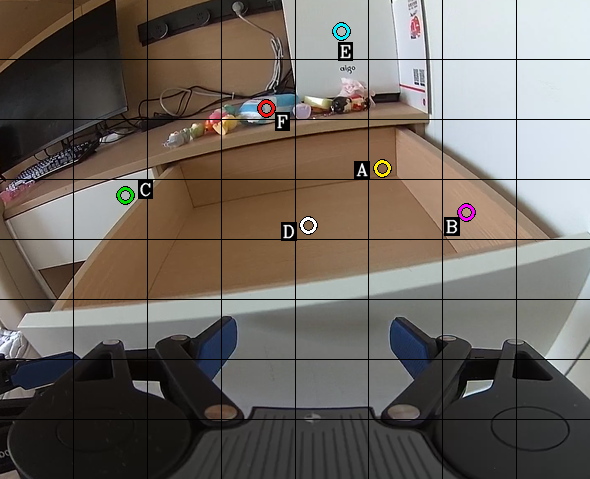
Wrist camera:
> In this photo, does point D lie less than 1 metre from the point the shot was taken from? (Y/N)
Y
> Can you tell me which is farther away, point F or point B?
Point F lies farther out.
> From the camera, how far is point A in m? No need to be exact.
Somewhere near 0.53 metres.
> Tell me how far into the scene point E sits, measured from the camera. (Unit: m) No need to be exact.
That's 0.49 metres.
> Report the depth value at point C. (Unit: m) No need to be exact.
0.52 metres, roughly.
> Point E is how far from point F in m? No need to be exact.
About 0.22 metres.
